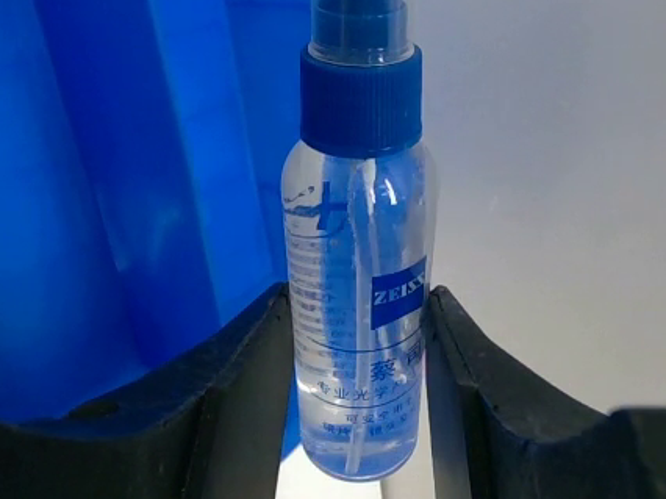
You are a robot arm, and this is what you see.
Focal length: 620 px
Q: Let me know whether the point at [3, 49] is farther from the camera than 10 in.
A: No
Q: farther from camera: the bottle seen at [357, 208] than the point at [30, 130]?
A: No
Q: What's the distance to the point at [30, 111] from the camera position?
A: About 20 cm from the camera.
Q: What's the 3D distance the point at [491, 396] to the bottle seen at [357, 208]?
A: Around 4 cm.
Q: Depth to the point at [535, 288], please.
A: About 31 cm from the camera.
